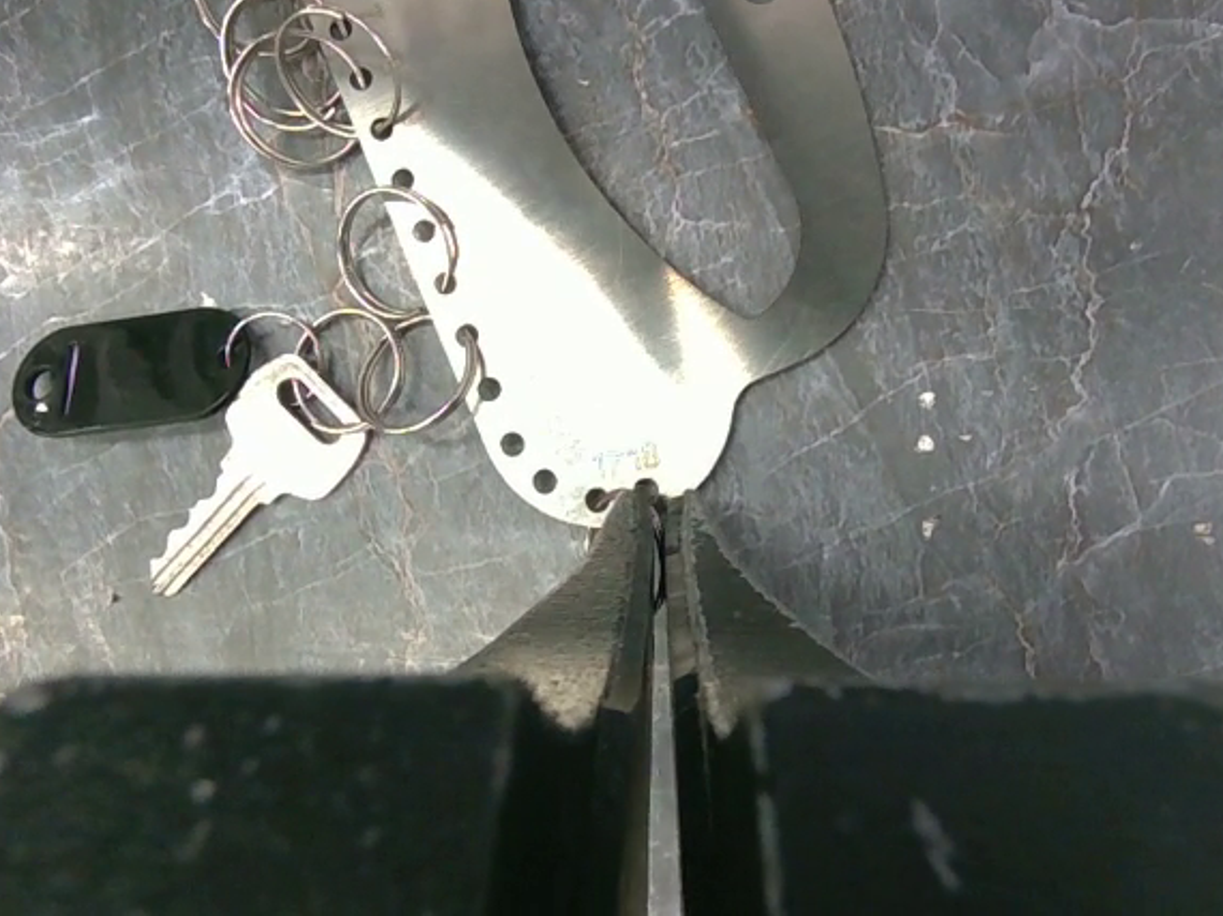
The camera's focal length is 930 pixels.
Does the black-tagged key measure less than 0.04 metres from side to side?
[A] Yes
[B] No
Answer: A
